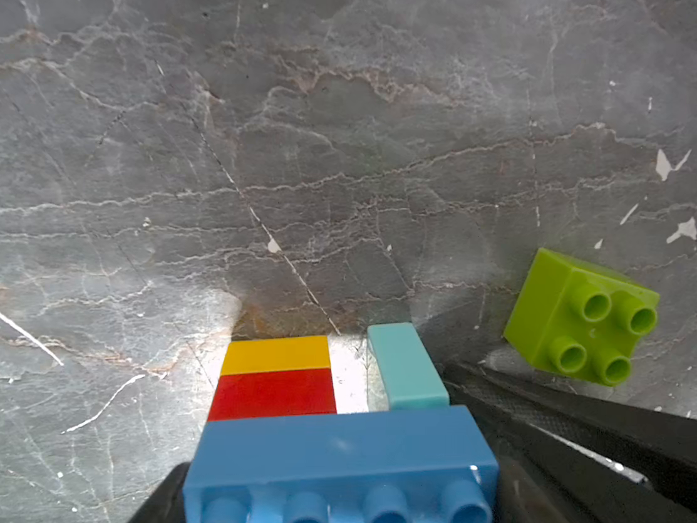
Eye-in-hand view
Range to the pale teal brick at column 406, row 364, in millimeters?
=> 121 millimeters
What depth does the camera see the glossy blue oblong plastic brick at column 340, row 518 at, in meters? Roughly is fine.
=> 0.08 meters
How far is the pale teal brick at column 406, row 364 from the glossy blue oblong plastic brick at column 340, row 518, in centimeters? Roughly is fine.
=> 5 centimeters
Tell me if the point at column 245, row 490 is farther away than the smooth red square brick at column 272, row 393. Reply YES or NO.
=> NO
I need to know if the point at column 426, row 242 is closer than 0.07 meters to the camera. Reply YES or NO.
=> NO
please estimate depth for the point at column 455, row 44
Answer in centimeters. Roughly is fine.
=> 12 centimeters
